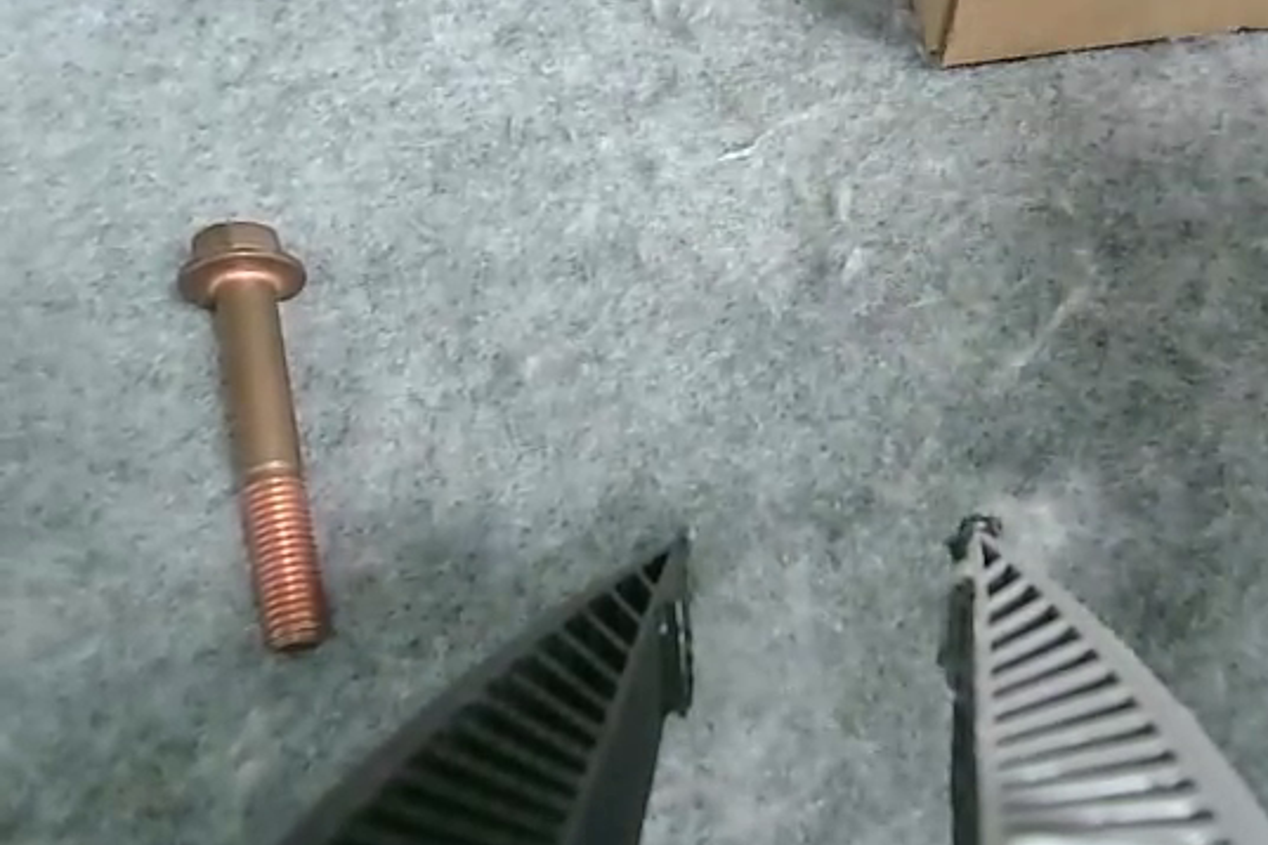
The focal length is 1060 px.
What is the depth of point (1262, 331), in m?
0.193
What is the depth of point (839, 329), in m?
0.193
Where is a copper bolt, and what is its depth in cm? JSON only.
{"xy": [239, 272], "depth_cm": 18.4}
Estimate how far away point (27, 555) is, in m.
0.174
